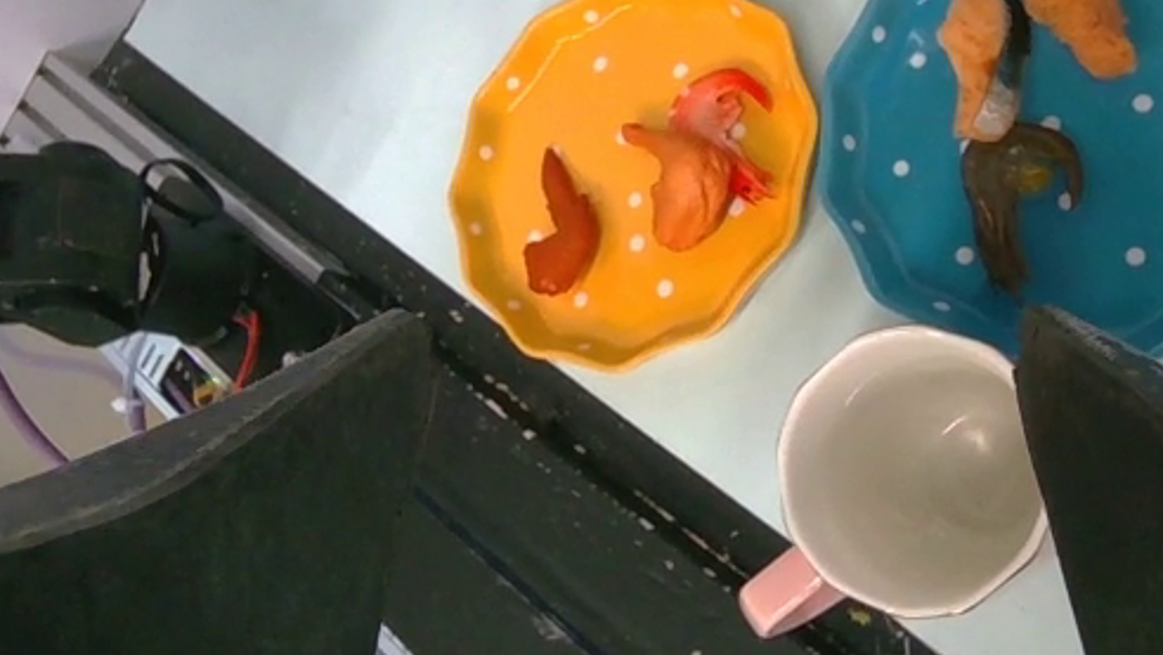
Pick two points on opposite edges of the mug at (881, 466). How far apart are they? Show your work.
Real span: about 8.0 cm
Opposite edges: (865, 336), (900, 615)
Apparent span = sqrt((900 - 865)^2 + (615 - 336)^2) = 281 px
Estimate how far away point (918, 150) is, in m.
0.428
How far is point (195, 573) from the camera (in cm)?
8.4
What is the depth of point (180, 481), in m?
0.084
